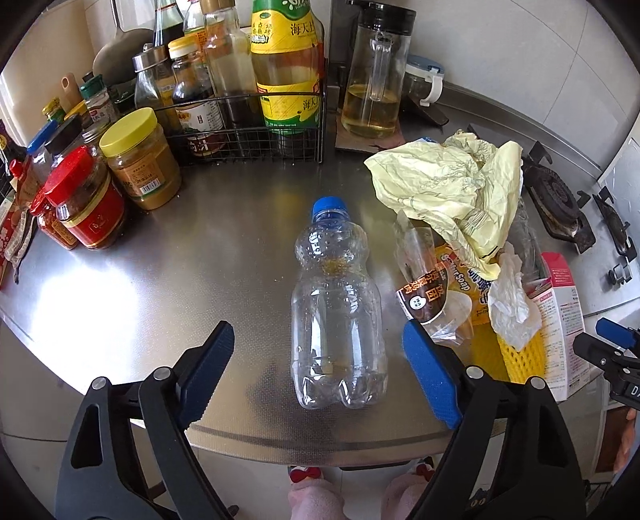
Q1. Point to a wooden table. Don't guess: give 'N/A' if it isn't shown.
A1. N/A

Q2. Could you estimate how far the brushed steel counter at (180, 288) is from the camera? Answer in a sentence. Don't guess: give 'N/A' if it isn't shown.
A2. From the viewpoint of this photo, the brushed steel counter at (180, 288) is 20.1 centimeters away.

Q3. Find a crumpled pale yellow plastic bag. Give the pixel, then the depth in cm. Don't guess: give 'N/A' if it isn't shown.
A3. (448, 188), 18.2 centimeters

